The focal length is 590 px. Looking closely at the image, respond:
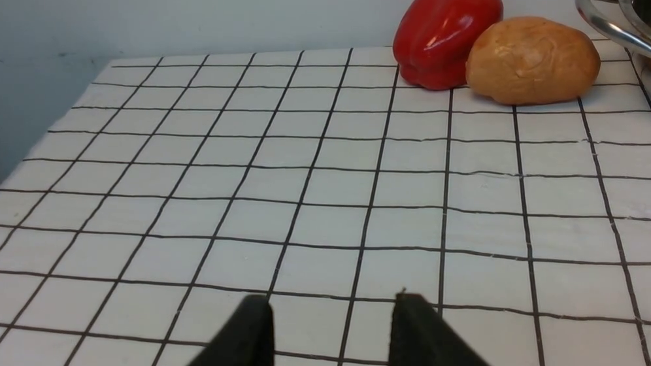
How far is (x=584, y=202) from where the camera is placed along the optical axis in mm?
347

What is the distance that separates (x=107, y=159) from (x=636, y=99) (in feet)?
1.26

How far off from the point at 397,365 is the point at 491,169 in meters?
0.29

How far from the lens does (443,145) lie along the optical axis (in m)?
0.41

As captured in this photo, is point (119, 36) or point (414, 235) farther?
point (119, 36)

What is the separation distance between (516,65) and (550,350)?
0.675 ft

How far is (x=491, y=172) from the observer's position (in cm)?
37.8

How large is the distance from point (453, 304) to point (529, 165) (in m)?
0.13

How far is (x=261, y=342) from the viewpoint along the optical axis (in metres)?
0.10

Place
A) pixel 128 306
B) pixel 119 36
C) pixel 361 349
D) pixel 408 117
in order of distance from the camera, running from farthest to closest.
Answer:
1. pixel 119 36
2. pixel 408 117
3. pixel 128 306
4. pixel 361 349

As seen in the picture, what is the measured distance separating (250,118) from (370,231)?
16.2 centimetres

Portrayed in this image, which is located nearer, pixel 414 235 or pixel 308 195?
pixel 414 235

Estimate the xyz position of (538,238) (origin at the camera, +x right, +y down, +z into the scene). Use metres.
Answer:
(0.118, 0.031, 0.328)

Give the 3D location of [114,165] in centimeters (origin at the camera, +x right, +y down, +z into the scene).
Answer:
(-15.3, -1.3, 42.7)

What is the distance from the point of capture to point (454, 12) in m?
0.43

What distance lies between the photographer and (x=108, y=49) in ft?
1.85

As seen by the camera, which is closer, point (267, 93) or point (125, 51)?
point (267, 93)

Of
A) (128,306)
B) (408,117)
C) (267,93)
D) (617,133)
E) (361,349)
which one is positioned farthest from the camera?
(267,93)

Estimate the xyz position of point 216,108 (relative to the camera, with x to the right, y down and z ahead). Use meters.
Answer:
(-0.088, -0.060, 0.476)

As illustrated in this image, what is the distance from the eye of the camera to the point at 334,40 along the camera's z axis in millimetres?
537

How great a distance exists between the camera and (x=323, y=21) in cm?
52.6

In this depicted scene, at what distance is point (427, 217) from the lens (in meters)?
0.35

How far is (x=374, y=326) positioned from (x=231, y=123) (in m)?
0.22
